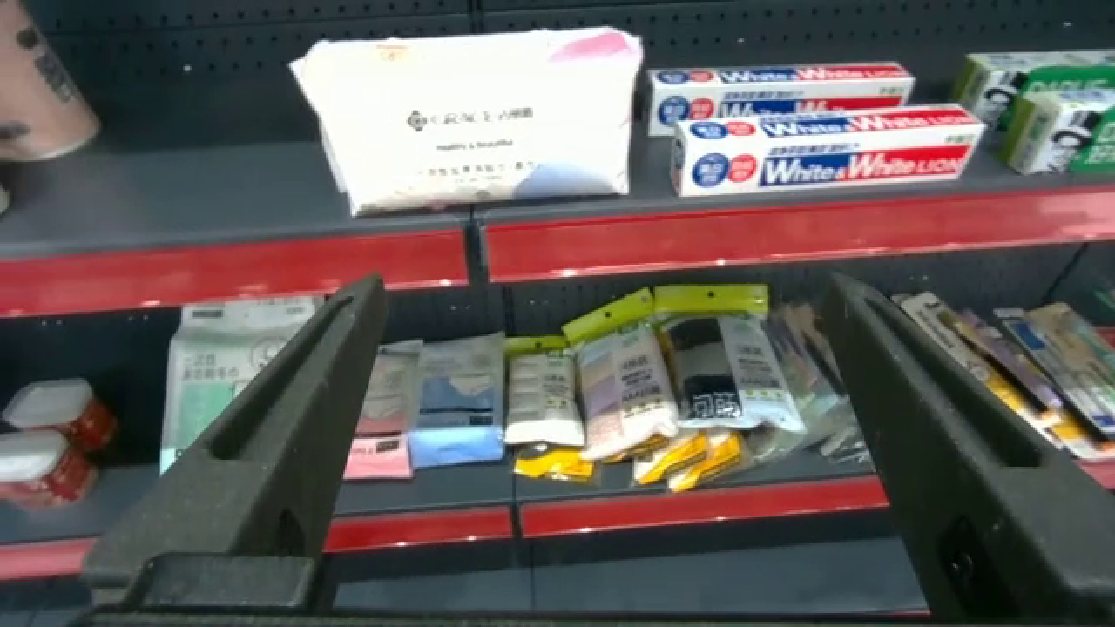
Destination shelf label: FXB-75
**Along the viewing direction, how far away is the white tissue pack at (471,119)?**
36.5 cm

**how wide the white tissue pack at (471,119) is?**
11.4 cm

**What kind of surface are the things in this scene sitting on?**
Dark grey shelves with red edges

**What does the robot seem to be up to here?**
Picking or stocking store items

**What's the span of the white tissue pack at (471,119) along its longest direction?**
20.1 cm

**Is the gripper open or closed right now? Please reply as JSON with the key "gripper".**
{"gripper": "open"}

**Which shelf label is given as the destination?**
The destination shelf label is FXB-75.

